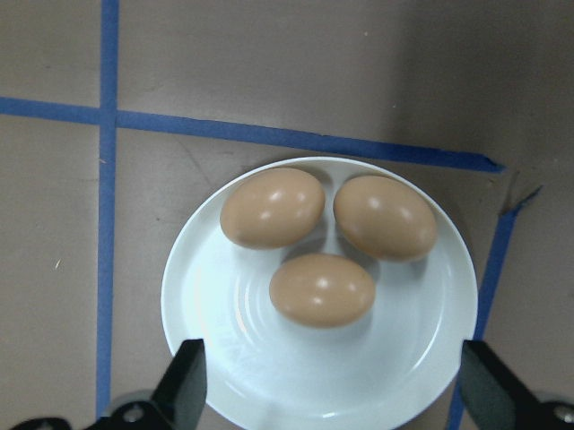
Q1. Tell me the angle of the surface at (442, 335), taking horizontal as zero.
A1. 21°

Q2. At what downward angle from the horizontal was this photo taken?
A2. 76°

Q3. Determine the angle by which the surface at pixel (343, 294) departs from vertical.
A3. 79°

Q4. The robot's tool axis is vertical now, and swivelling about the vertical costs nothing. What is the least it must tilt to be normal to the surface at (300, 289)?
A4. 18°

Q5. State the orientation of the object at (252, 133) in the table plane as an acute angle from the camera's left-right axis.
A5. 7°

